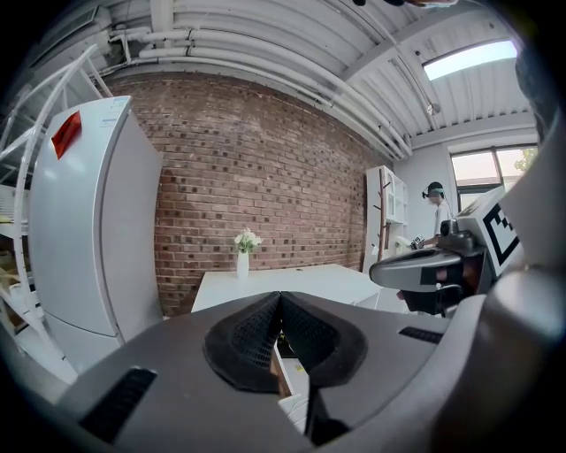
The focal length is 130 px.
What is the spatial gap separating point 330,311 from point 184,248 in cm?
102.4

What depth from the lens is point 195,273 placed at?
0.837 meters

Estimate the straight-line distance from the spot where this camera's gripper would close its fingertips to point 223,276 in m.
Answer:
0.875

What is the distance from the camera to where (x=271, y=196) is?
106.8cm

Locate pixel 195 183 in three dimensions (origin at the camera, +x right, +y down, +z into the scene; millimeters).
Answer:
(-609, -311, 823)

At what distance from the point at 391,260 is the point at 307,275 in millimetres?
911

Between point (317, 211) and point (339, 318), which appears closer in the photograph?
point (339, 318)

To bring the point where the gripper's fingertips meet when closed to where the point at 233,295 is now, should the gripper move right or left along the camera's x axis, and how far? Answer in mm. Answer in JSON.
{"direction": "left", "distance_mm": 246}

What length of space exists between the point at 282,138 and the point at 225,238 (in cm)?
100.6

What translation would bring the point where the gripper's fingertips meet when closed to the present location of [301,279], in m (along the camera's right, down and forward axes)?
(0.133, 0.314, 0.794)

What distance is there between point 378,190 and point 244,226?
161.6 cm

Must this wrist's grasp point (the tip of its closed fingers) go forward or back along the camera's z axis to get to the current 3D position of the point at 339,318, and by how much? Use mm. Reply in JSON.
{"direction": "back", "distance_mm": 47}

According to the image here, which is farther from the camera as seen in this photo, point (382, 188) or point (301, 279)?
point (382, 188)

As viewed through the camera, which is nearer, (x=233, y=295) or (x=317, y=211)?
(x=233, y=295)

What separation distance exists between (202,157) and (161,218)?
1.725 feet

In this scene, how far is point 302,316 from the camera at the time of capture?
7.8 centimetres

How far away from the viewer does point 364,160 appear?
166.2 cm

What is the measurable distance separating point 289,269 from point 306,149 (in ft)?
3.762

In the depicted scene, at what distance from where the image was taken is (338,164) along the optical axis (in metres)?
1.396

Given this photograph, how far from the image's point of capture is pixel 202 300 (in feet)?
1.706

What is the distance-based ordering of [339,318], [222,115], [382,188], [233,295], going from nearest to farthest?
[339,318]
[233,295]
[222,115]
[382,188]

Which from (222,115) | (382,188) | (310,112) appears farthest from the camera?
(310,112)

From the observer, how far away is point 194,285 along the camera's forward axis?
32.78 inches

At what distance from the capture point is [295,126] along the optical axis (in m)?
1.149

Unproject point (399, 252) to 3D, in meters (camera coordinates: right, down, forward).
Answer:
(1.766, 0.377, 1.597)

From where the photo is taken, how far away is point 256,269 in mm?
1030

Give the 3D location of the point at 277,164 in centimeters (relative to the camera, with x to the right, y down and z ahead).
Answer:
(-3.4, -54.3, 107.8)
